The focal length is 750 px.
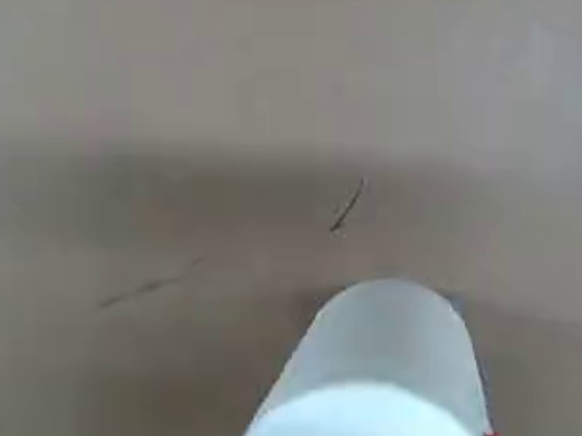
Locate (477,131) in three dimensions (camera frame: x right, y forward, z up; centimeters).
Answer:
(6.2, 24.1, 2.9)

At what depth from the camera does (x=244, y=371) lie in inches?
10.39

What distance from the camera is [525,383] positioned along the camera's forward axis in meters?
0.247

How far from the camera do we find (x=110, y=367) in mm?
272

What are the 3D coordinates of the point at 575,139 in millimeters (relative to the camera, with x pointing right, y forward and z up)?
(94, 235, 26)

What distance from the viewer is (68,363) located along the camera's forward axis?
0.902 ft

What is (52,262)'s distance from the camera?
27.2 centimetres

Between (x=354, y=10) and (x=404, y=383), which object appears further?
(x=354, y=10)

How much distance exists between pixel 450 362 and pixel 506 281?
7.6 centimetres

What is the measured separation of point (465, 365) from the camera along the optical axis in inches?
7.39

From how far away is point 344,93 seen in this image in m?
0.247

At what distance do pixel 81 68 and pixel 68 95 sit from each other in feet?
0.034

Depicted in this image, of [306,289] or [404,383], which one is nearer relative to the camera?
[404,383]

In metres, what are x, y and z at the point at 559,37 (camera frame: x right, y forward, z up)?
(0.088, 0.232, 0.059)

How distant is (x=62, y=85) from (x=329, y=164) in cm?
9.6

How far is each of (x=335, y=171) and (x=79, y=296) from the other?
10.0 centimetres

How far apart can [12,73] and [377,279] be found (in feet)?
0.473

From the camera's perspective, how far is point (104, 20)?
0.850 feet

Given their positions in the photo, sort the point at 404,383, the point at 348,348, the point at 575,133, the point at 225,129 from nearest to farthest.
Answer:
the point at 404,383
the point at 348,348
the point at 575,133
the point at 225,129

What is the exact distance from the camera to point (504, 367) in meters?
0.247

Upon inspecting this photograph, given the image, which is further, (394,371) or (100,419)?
(100,419)

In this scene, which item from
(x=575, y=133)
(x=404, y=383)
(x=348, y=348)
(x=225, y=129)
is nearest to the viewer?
(x=404, y=383)

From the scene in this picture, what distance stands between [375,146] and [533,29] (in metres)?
0.064
